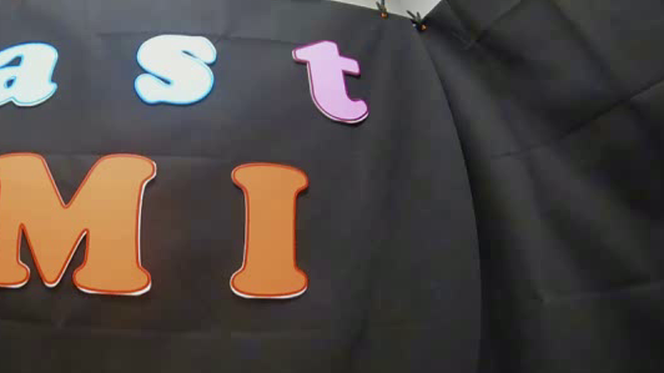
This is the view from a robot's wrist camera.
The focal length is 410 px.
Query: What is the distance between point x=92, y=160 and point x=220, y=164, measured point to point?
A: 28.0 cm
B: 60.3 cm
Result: A
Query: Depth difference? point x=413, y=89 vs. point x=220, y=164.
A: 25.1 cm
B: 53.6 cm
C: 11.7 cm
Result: A
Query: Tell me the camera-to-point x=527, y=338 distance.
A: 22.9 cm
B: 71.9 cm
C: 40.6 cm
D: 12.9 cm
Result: B
